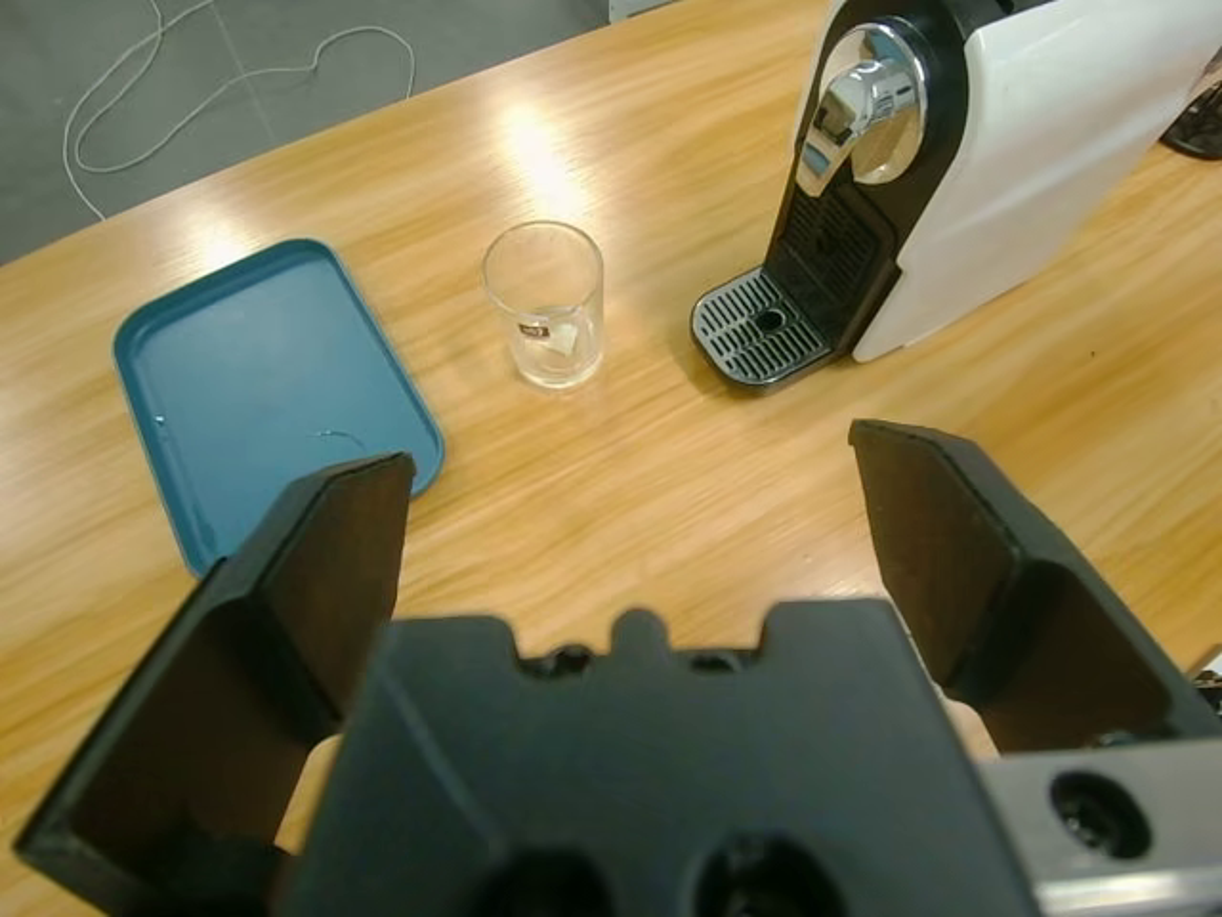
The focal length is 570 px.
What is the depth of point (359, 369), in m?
0.402
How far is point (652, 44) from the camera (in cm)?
52.3
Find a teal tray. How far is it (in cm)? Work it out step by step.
Position in the image: (268, 411)
Endpoints: (142, 445), (395, 351)
Apparent size = √((395 - 142)² + (445 - 351)²) = 270 px
Physical size ≈ 17.4 cm
Depth = focal length × physical size / apparent size = 570 × 17.4 / 270 = 36.7 cm
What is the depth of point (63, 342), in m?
0.409
